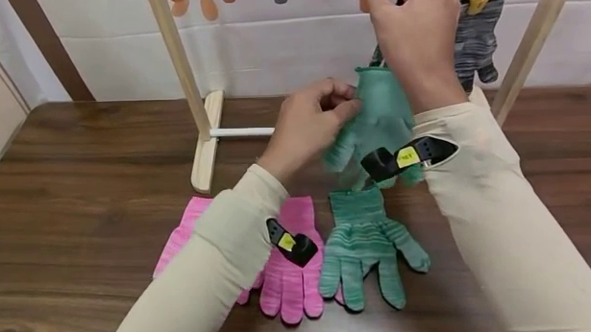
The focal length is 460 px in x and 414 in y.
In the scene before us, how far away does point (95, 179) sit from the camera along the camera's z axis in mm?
697

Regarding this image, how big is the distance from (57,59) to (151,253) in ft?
1.315

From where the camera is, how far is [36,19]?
0.649m

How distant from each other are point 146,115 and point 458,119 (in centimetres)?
58.5

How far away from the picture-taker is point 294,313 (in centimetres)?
55.3

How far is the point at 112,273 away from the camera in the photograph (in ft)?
1.988

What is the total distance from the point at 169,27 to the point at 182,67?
0.241 ft

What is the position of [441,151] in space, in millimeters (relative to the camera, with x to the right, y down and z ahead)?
(114, -14, 381)

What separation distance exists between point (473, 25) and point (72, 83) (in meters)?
0.650

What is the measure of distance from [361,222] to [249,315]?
185 millimetres

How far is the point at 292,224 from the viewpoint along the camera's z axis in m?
0.623

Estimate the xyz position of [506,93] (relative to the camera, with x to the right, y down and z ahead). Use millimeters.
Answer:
(278, -108, 634)

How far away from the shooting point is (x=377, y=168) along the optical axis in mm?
409

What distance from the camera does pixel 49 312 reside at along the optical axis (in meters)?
0.571

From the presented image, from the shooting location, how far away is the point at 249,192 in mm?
422

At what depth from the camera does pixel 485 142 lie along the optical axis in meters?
0.361

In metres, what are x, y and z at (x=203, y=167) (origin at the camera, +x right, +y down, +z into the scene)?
(-0.138, 0.002, 0.689)
